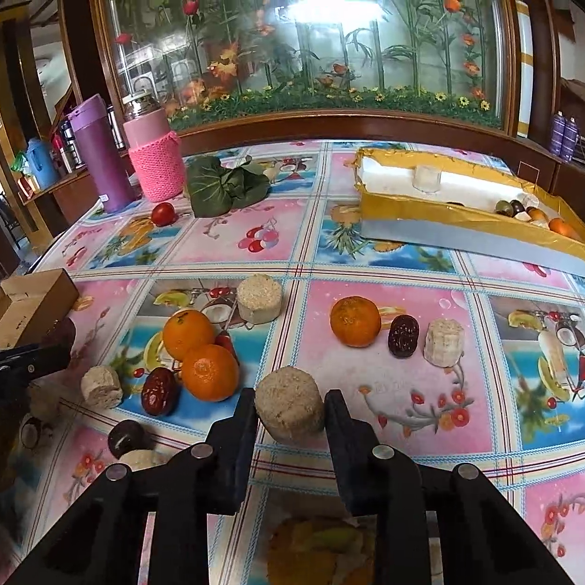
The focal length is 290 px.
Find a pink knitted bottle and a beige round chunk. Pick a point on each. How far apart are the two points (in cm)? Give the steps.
Pink knitted bottle: at (155, 154), depth ≈ 33.3 cm
Beige round chunk: at (290, 404), depth ≈ 10.1 cm
Offset in the image plane ≈ 33.6 cm
Depth offset = 33.3 - 10.1 = 23.2 cm
Total distance = sqrt(offset in the image plane^2 + depth offset^2) = sqrt(33.6^2 + 23.2^2) = 40.8 cm
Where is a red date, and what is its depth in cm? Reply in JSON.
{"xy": [160, 391], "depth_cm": 15.5}
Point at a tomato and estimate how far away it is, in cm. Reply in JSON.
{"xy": [163, 213], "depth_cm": 31.7}
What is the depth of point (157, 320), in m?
0.218
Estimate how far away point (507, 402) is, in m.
0.135
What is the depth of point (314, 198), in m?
0.322
